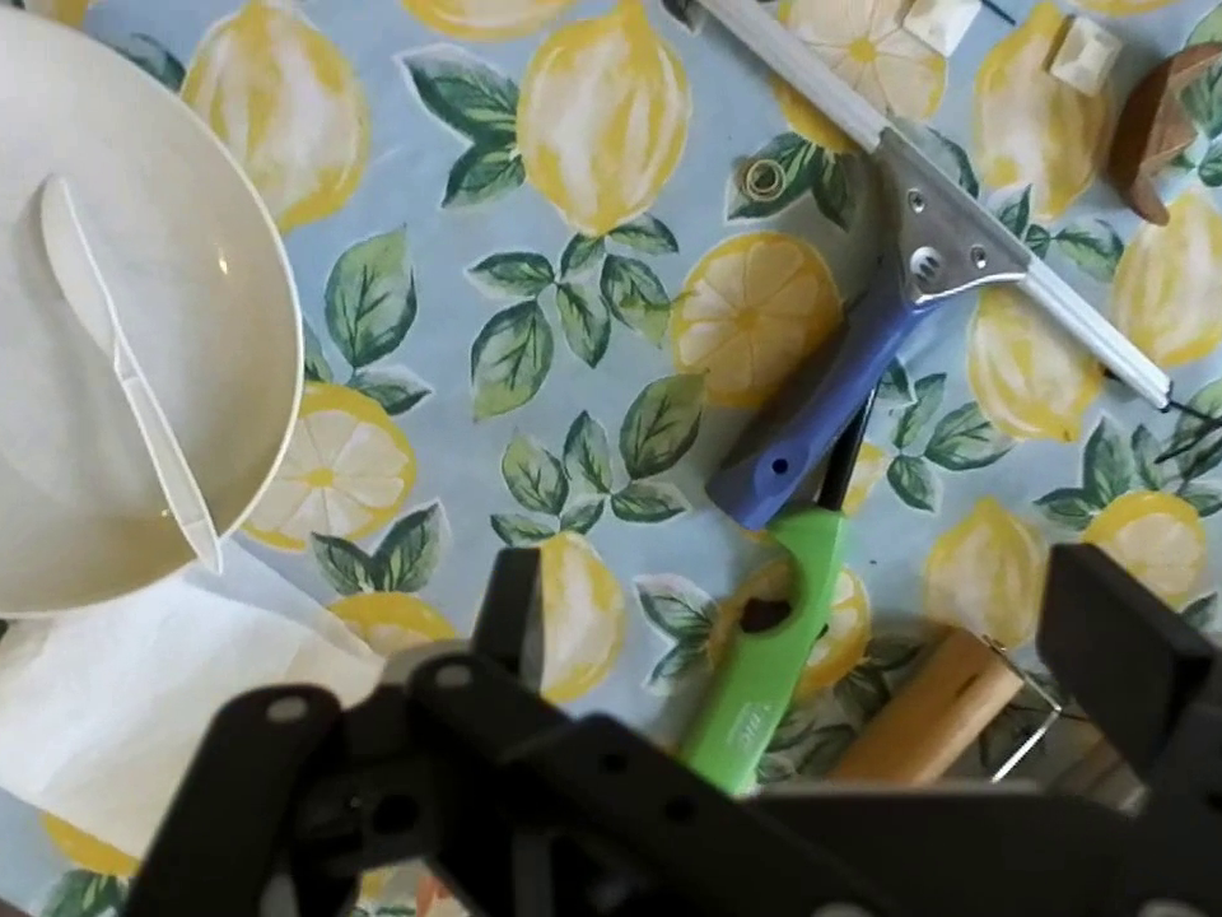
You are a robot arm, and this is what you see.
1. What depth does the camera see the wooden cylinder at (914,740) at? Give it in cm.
About 44.5 centimetres.
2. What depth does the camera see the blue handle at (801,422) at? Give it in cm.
About 39.0 centimetres.
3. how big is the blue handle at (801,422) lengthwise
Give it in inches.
About 4.5 inches.
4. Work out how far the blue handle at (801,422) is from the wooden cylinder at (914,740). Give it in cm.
About 17.2 centimetres.
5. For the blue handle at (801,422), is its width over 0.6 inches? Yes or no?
Yes.
